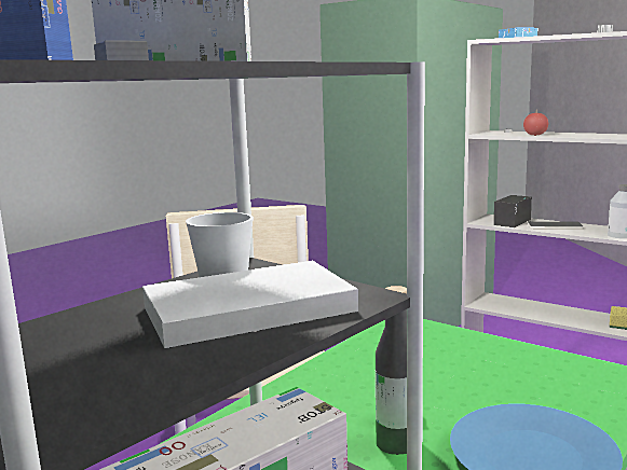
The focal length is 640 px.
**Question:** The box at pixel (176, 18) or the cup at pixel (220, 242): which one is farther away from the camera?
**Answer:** The cup.

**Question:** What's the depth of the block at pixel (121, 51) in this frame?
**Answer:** Approx. 20.3in.

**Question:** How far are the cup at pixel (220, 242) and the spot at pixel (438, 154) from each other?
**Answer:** Approx. 86.1in.

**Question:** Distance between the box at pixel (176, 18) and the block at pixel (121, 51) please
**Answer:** Approx. 3.4in.

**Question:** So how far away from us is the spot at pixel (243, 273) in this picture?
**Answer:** Approx. 29.0in.

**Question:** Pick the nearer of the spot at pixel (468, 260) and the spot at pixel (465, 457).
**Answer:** The spot at pixel (465, 457).

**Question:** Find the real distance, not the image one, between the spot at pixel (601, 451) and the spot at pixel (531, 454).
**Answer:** Approx. 3.6in.

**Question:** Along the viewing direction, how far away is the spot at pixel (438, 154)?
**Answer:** Approx. 110.0in.

